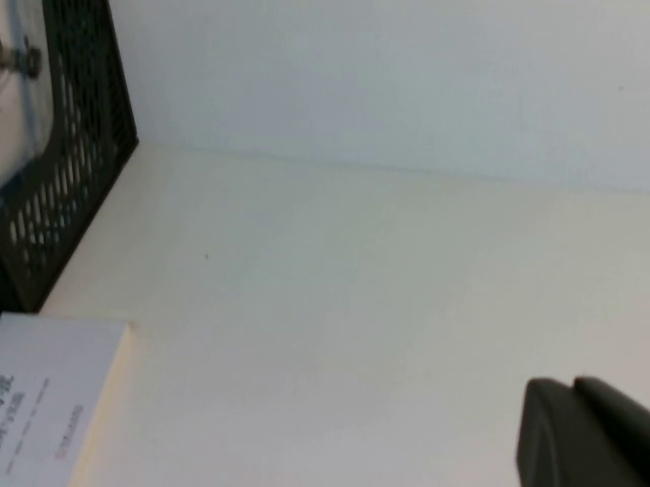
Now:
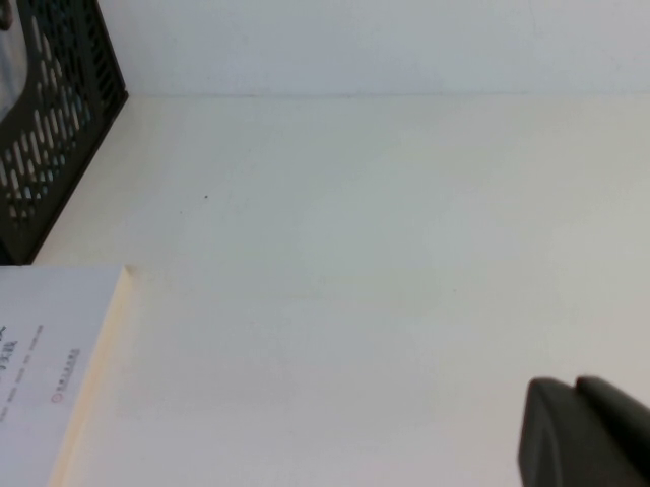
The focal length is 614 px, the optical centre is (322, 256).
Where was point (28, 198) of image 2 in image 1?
[41, 243]
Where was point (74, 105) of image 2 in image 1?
[90, 153]
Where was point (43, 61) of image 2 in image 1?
[66, 116]
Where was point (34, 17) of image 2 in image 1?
[63, 74]
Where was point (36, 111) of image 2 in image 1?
[56, 164]
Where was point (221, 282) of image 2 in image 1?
[220, 346]
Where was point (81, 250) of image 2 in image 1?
[88, 301]
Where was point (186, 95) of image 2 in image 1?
[195, 147]
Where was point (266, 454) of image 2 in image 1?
out of view
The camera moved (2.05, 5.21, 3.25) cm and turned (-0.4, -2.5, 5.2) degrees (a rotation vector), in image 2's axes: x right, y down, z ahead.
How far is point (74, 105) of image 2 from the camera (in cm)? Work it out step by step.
In image 1: (90, 153)
Lens distortion: small
Corrected for the turn = (90, 153) rotated by (0.4, 2.5, -5.2) degrees = (111, 170)
Parallax in y = 170 - 105 = 65 px
Pixels from centre = 170 - 256 = -86 px
Depth = (focal length * move down - pixels from centre * move ahead) / parallax = (614 * 5.21 - (-86) * 3.25) / 65 = (3198.94 - (-279.5)) / 65 = 3478.44 / 65 = 53.5 cm
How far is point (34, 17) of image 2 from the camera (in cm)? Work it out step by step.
In image 1: (63, 74)
Lens distortion: small
Corrected for the turn = (63, 74) rotated by (0.4, 2.5, -5.2) degrees = (78, 95)
Parallax in y = 95 - 17 = 78 px
Pixels from centre = 95 - 256 = -161 px
Depth = (focal length * move down - pixels from centre * move ahead) / parallax = (614 * 5.21 - (-161) * 3.25) / 78 = (3198.94 - (-523.25)) / 78 = 3722.19 / 78 = 47.7 cm
